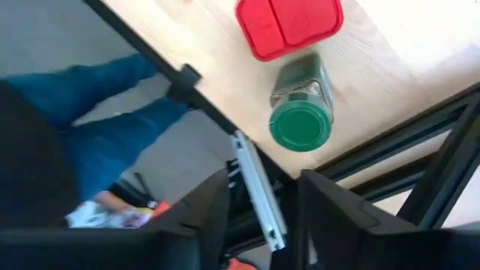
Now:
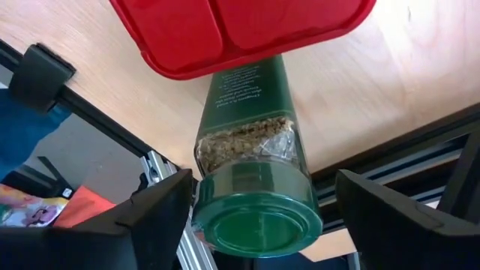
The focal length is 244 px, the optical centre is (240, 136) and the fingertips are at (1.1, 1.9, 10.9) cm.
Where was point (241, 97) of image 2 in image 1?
[295, 75]
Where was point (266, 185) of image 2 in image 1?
[303, 99]
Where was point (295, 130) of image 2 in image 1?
[320, 86]
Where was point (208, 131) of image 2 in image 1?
[278, 91]
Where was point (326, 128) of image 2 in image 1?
[357, 107]
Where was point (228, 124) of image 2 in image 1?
[288, 87]
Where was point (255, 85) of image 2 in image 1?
[302, 70]
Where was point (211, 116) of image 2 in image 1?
[281, 83]
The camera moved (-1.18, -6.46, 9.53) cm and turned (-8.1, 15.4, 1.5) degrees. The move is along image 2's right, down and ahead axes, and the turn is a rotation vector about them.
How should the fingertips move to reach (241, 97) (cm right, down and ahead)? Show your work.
In image 1: (295, 75)
Lens distortion: small
Corrected for the turn = (295, 75) rotated by (8.1, -15.4, -1.5) degrees = (227, 38)
Parallax in y = 38 - 97 = -59 px
Pixels from centre = 38 - 136 = -98 px
Depth = (focal length · move down - pixels from centre · move ahead) / parallax = (244 · (-6.46) - (-98) · 9.53) / (-59) = (-1576.24 - (-933.94)) / (-59) = -642.3 / (-59) = 10.9 cm
Right of the camera = (x - centre x) · depth / focal length = (241 - 240) · 10.9 / 244 = 0.0 cm
Down from the camera = (y - centre y) · depth / focal length = (97 - 136) · 10.9 / 244 = -1.7 cm
Offset = (right, down, depth) - fingertips = (0.0, -1.7, 10.9) - (1.1, 1.9, 10.9) = (-1.1, -3.6, 0.0) cm
Would closing now pinch that exact spot? no
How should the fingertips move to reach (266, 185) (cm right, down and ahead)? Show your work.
In image 1: (303, 99)
Lens distortion: small
Corrected for the turn = (303, 99) rotated by (8.1, -15.4, -1.5) degrees = (235, 63)
Parallax in y = 63 - 185 = -122 px
Pixels from centre = 63 - 136 = -73 px
Depth = (focal length · move down - pixels from centre · move ahead) / parallax = (244 · (-6.46) - (-73) · 9.53) / (-122) = (-1576.24 - (-695.69)) / (-122) = -880.55 / (-122) = 7.2 cm
Right of the camera = (x - centre x) · depth / focal length = (266 - 240) · 7.2 / 244 = 0.8 cm
Down from the camera = (y - centre y) · depth / focal length = (185 - 136) · 7.2 / 244 = 1.4 cm
Offset = (right, down, depth) - fingertips = (0.8, 1.4, 7.2) - (1.1, 1.9, 10.9) = (-0.3, -0.5, -3.7) cm
Would closing now pinch that exact spot? maybe
